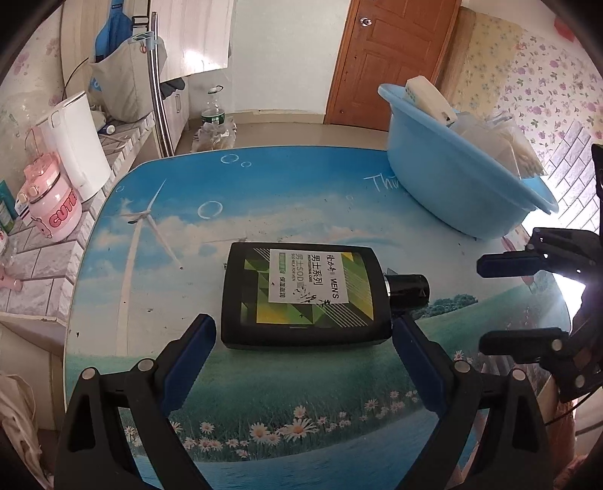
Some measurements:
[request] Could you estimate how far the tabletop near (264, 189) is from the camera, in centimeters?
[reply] Looks like 20.1 centimeters.
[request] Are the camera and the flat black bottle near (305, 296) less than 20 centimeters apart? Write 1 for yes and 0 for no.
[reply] 1
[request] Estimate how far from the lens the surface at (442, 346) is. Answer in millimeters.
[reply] Estimated at 130 millimeters.
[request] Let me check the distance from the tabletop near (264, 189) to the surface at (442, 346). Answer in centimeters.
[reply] About 19.3 centimeters.
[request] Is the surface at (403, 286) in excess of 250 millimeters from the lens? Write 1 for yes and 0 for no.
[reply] 0
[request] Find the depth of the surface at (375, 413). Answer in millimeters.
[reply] It's roughly 101 millimeters from the lens.
